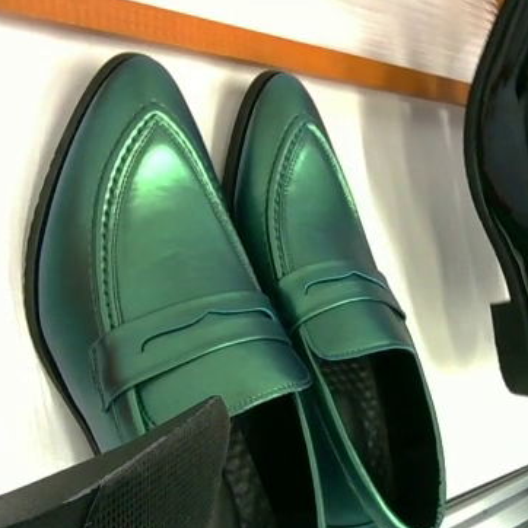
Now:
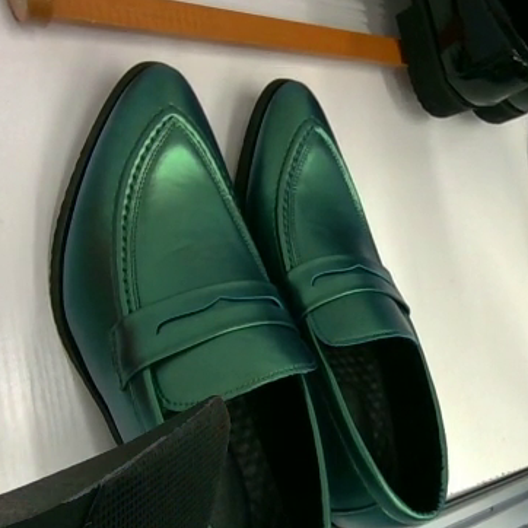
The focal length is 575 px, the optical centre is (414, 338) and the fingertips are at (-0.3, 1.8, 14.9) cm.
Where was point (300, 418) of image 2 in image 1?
[294, 437]
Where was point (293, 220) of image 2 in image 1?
[285, 224]
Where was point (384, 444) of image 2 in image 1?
[378, 454]
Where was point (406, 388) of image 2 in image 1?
[402, 398]
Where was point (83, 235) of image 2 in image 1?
[60, 243]
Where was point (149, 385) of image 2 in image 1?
[134, 407]
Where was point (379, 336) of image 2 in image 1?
[377, 348]
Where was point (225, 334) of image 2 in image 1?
[215, 351]
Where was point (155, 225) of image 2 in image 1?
[138, 232]
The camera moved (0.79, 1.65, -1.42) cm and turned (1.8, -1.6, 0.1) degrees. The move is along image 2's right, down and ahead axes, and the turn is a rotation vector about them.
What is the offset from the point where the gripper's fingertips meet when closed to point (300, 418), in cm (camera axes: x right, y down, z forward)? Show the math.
Same point in image 1: (294, 437)
Lens distortion: small
Corrected for the turn = (294, 437) rotated by (-1.8, 1.6, -0.1) degrees = (310, 455)
Disparity in y = 455 - 418 = 37 px
Pixels from centre = 455 - 338 = 117 px
Depth = (focal length * move down - pixels from centre * move ahead) / disparity = (575 * 1.65 - 117 * (-1.42)) / 37 = (948.75 - (-166.14)) / 37 = 1114.89 / 37 = 30.1 cm
Right of the camera = (x - centre x) * depth / focal length = (300 - 414) * 30.1 / 575 = -6.0 cm
Down from the camera = (y - centre y) * depth / focal length = (418 - 338) * 30.1 / 575 = 4.2 cm
From the fingertips = (right, down, depth) - fingertips = (-6.0, 4.2, 30.1) - (-0.3, 1.8, 14.9) = (-5.7, 2.4, 15.2) cm
Between the fingers? no
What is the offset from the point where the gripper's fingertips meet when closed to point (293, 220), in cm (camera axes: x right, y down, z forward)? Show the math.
Same point in image 1: (285, 224)
Lens distortion: small
Corrected for the turn = (285, 224) rotated by (-1.8, 1.6, -0.1) degrees = (302, 243)
Disparity in y = 243 - 220 = 23 px
Pixels from centre = 243 - 338 = -95 px
Depth = (focal length * move down - pixels from centre * move ahead) / disparity = (575 * 1.65 - (-95) * (-1.42)) / 23 = (948.75 - 134.9) / 23 = 813.85 / 23 = 35.4 cm
Right of the camera = (x - centre x) * depth / focal length = (293 - 414) * 35.4 / 575 = -7.4 cm
Down from the camera = (y - centre y) * depth / focal length = (220 - 338) * 35.4 / 575 = -7.3 cm
From the fingertips = (right, down, depth) - fingertips = (-7.4, -7.3, 35.4) - (-0.3, 1.8, 14.9) = (-7.1, -9.1, 20.5) cm
Between the fingers? no
